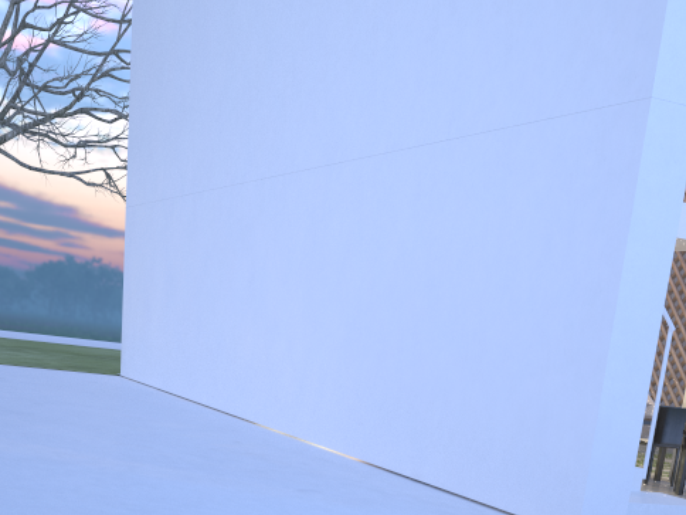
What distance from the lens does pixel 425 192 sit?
5628mm

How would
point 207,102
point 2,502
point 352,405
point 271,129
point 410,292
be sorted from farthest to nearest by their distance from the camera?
point 207,102, point 271,129, point 352,405, point 410,292, point 2,502

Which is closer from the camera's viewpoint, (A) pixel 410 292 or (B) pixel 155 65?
(A) pixel 410 292

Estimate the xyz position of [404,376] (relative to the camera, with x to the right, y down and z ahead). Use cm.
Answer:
(28, 50, 559)

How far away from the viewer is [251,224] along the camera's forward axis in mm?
7893

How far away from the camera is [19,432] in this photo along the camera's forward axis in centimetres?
557

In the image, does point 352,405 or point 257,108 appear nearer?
point 352,405

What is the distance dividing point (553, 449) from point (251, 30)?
4.47 metres

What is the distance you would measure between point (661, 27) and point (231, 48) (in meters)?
4.70

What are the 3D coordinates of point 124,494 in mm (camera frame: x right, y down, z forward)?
(-742, 739, 3994)

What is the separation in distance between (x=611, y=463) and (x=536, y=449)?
0.37 metres

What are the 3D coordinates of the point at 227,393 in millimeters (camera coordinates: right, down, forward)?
(-770, 837, 8092)

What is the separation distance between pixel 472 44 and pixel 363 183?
3.58ft

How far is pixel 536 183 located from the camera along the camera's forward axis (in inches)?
187

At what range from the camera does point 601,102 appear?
4.44m

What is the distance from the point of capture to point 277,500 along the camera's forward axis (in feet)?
14.0

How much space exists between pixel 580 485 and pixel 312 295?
2.89 metres

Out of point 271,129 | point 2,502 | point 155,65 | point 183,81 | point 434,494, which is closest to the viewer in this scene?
point 2,502

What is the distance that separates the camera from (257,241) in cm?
776

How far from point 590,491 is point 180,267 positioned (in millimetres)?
5715

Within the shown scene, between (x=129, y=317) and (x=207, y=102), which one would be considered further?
(x=129, y=317)

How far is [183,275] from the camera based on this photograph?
30.5 ft

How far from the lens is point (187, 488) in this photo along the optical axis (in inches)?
169
